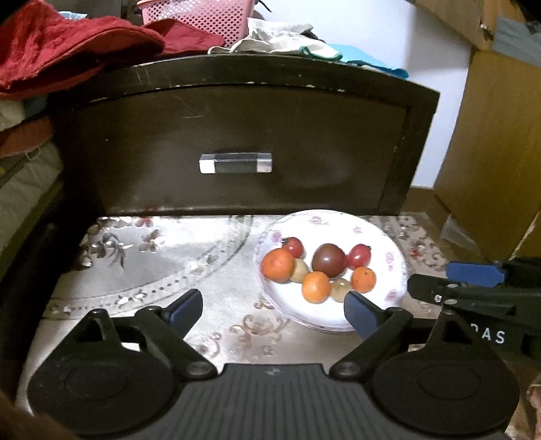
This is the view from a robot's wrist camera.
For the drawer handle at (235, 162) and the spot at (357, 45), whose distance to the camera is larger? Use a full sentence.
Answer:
Between the drawer handle at (235, 162) and the spot at (357, 45), the object deeper in the scene is the spot at (357, 45).
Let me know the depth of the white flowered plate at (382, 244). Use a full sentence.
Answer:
The distance between the camera and the white flowered plate at (382, 244) comes out to 307mm.
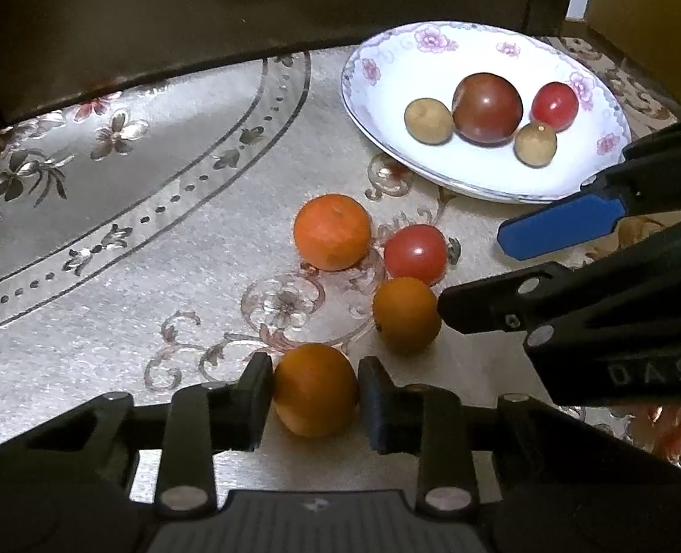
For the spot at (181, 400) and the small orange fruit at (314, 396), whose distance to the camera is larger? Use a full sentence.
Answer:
Between the spot at (181, 400) and the small orange fruit at (314, 396), the object deeper in the scene is the small orange fruit at (314, 396).
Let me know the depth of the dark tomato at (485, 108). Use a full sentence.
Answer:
The distance between the camera and the dark tomato at (485, 108) comes out to 226mm.
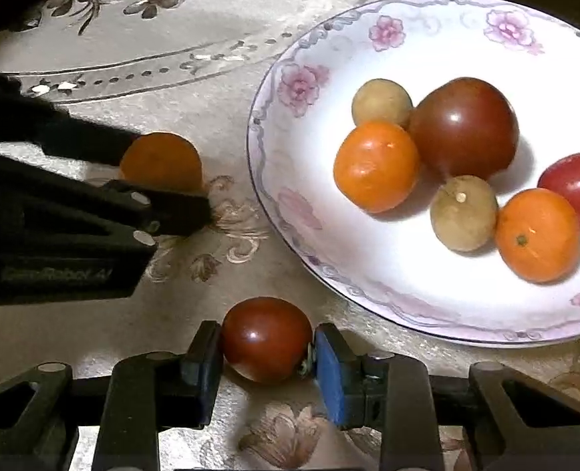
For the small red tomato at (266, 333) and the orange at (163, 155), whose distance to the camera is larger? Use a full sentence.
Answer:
Between the small red tomato at (266, 333) and the orange at (163, 155), the object deeper in the scene is the orange.
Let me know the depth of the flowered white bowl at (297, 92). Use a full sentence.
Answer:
The distance between the camera and the flowered white bowl at (297, 92) comes out to 209mm.
